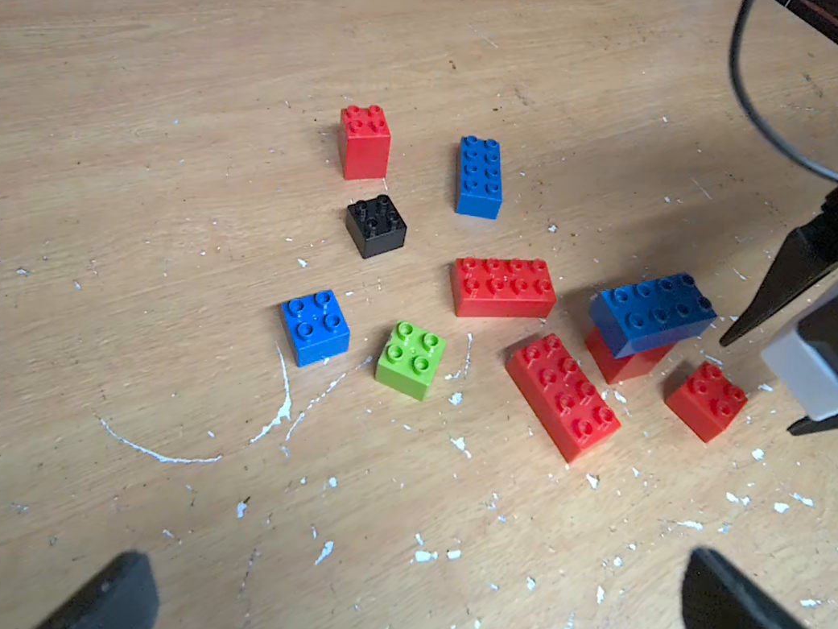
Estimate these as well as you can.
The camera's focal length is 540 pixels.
how much further forward from the gripper tips to the red brick at (x=625, y=366)
[cm] Just the number.
=> 20.0
Would you say the red brick at (x=625, y=366) is left or right of the gripper?
=> right
